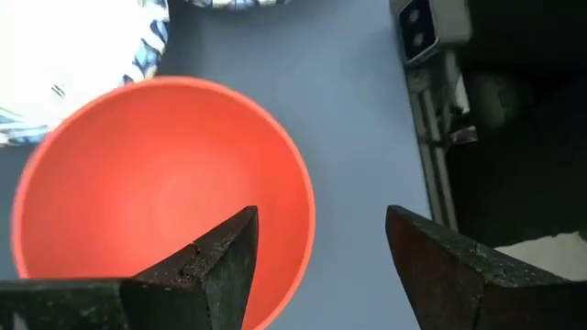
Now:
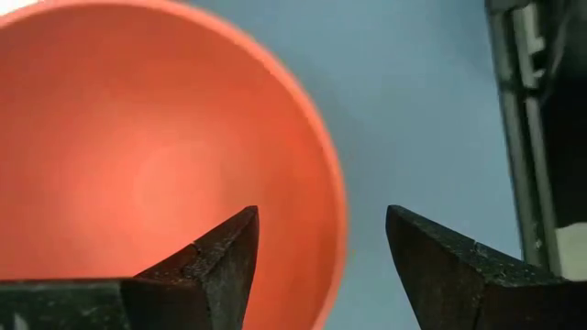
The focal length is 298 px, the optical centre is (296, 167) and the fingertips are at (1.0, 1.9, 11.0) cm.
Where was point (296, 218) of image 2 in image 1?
[280, 227]
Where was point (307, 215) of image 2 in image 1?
[288, 223]
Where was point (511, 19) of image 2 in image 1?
[422, 98]
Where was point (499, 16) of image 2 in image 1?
[415, 94]
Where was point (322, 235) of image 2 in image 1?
[297, 238]
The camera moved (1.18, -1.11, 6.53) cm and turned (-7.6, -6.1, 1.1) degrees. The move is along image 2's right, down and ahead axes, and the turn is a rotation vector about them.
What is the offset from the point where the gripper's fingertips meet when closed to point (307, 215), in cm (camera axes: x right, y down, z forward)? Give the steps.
In image 1: (288, 223)
Lens distortion: small
Without the rotation = (288, 223) rotated by (7.6, 6.1, -1.1) degrees = (320, 183)
Parallax in y = 183 − 215 = -32 px
Pixels from centre = 183 − 167 = 16 px
Depth = (focal length × move down − pixels from centre × move ahead) / parallax = (298 × (-1.11) − 16 × 6.53) / (-32) = (-330.78 − 104.48) / (-32) = -435.26 / (-32) = 13.6 cm
Right of the camera = (x − centre x) × depth / focal length = (307 − 296) × 13.6 / 298 = 0.5 cm
Down from the camera = (y − centre y) × depth / focal length = (215 − 167) × 13.6 / 298 = 2.2 cm
Offset = (right, down, depth) − fingertips = (0.5, 2.2, 13.6) − (1.0, 1.9, 11.0) = (-0.5, 0.3, 2.6) cm
Between the fingers? no
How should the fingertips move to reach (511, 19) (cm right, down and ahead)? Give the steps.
In image 1: (422, 98)
Lens distortion: small
Without the rotation = (422, 98) rotated by (7.6, 6.1, -1.1) degrees = (466, 47)
Parallax in x = 466 − 511 = -45 px
Pixels from centre = 466 − 296 = 170 px
Depth = (focal length × move right − pixels from centre × move ahead) / parallax = (298 × 1.18 − 170 × 6.53) / (-45) = (351.64 − 1110.1) / (-45) = -758.46 / (-45) = 16.9 cm
Right of the camera ≈ 12.4 cm
Down from the camera ≈ -8.6 cm
Offset = (right, down, depth) − fingertips = (12.4, -8.6, 16.9) − (1.0, 1.9, 11.0) = (11.4, -10.5, 5.9) cm
Between the fingers? no
